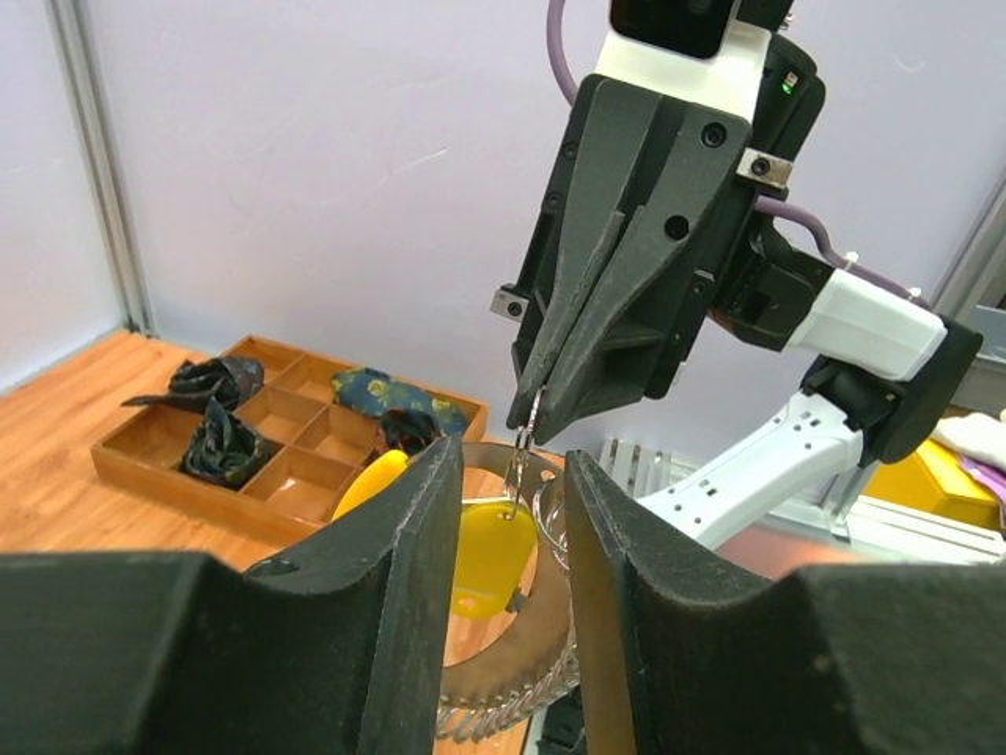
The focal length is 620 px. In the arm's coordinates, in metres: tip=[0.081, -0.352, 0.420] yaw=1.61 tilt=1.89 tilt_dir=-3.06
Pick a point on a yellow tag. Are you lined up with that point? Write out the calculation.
Yellow tag: pixel (497, 535)
Going straight down, the gripper lands at: (500, 516)
Error right in the picture ≈ 0.000 m
Error up in the picture ≈ -0.002 m
Picture right, in the arm's axes = (cos(yaw), sin(yaw)) = (cos(1.61), sin(1.61)) = (-0.039, 0.999)
Picture up, in the arm's axes = (-sin(yaw), cos(yaw)) = (-0.999, -0.039)
Move = error right × picture right + error up × picture up = 0.000 × (-0.039, 0.999) + (-0.002) × (-0.999, -0.039) = (0.002, 0.000) m
Target = tip + move = (0.081, -0.352) + (0.002, 0.000) = (0.083, -0.352) m
Length of the move = √(0.002² + 0.000²) = 0.002 m
Lined up (within 0.02 m)? 0.002 < 0.02, so yes
